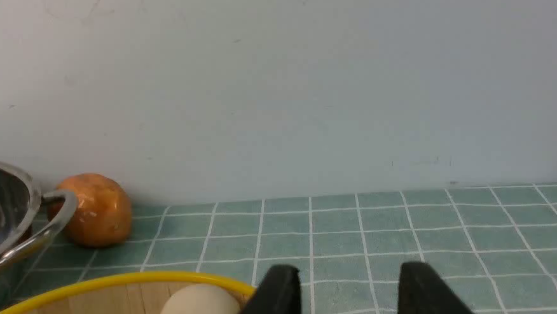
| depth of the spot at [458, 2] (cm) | 52.1 |
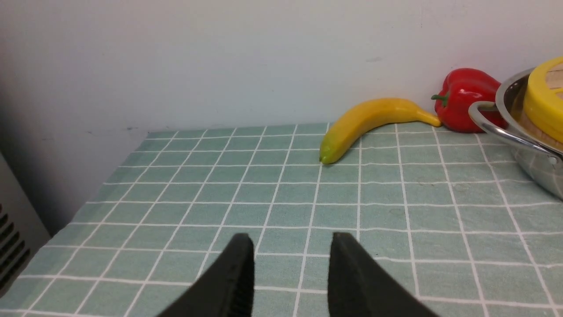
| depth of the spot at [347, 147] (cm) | 47.5 |
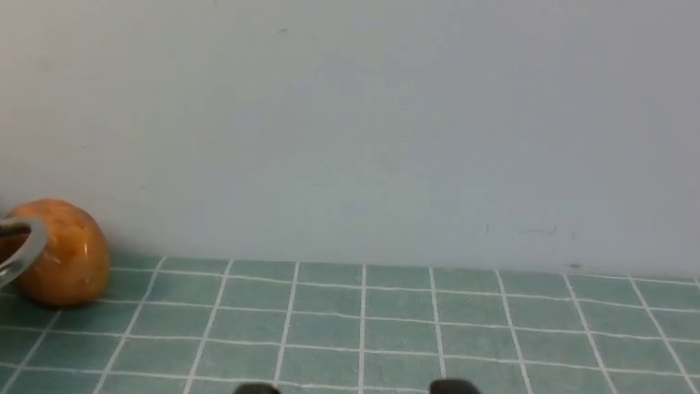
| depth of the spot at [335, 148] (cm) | 58.7 |
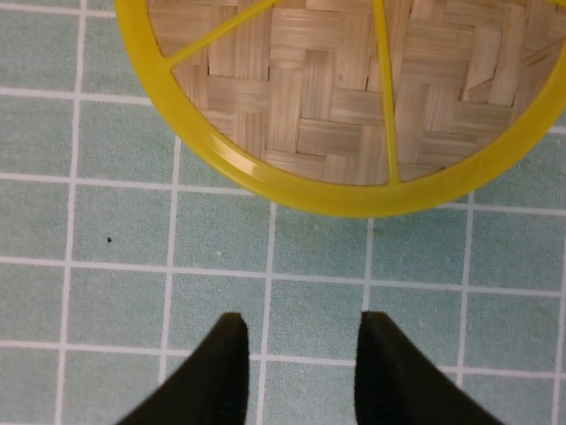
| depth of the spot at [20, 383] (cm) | 25.0 |
